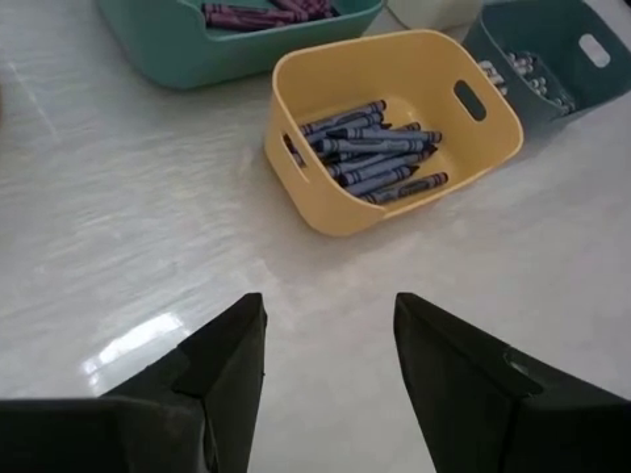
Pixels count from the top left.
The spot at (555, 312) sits 32 centimeters from the camera.
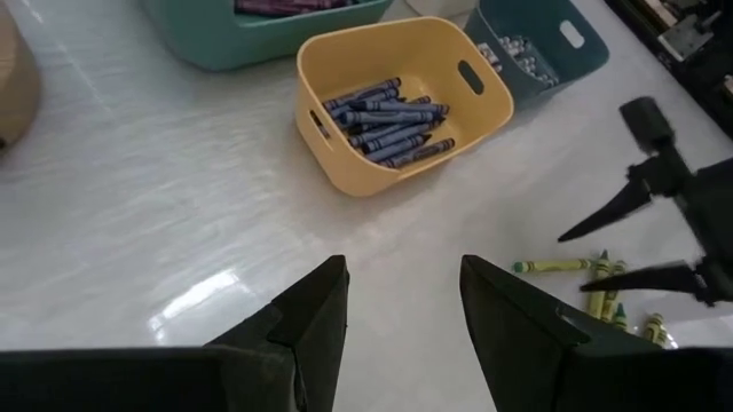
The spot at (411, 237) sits 28 centimeters from the camera.
